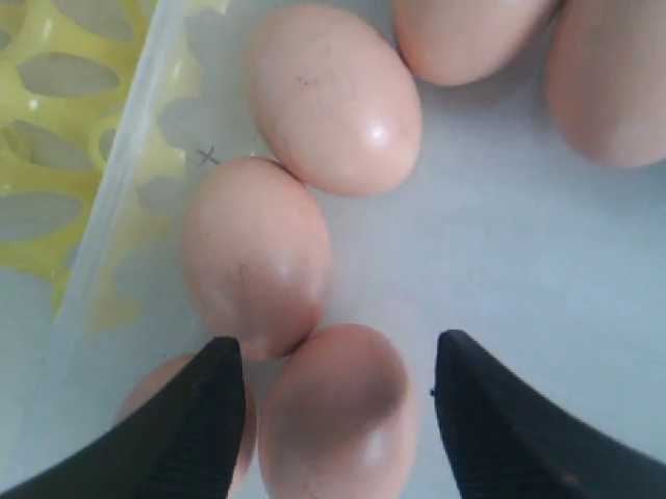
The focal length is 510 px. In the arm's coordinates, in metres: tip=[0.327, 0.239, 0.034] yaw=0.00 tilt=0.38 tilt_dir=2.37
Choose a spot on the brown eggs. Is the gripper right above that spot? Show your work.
Brown eggs: at (337, 416)
Going straight down, the gripper lands at: (351, 353)
Offset right in the image ≈ -0.001 m
Offset up in the image ≈ -0.012 m
Image right, in the arm's axes = (cos(yaw), sin(yaw)) = (cos(0.00), sin(0.00)) = (1.000, 0.000)
Image up, in the arm's axes = (-sin(yaw), cos(yaw)) = (0.000, 1.000)
Move = offset right * image right + offset up * image up = -0.001 * (1.000, 0.000) + (-0.012) * (0.000, 1.000) = (-0.001, -0.012) m
New position = tip + move = (0.327, 0.239) + (-0.001, -0.012) = (0.326, 0.227) m
Distance to move = sqrt((-0.001)^2 + (-0.012)^2) = 0.012 m
Lined up (within 0.02 m)? 0.012 < 0.02, so yes
